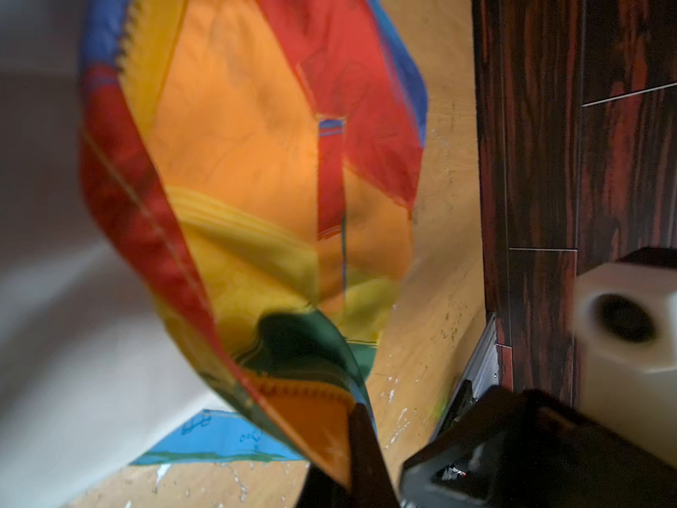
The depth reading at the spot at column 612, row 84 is 421 mm.
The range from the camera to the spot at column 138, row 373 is 116 mm.
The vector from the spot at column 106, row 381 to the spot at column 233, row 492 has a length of 104 mm.
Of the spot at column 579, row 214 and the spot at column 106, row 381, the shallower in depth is the spot at column 106, row 381.
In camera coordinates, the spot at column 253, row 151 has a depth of 122 mm.
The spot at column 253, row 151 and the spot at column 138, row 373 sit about 97 mm from each other.
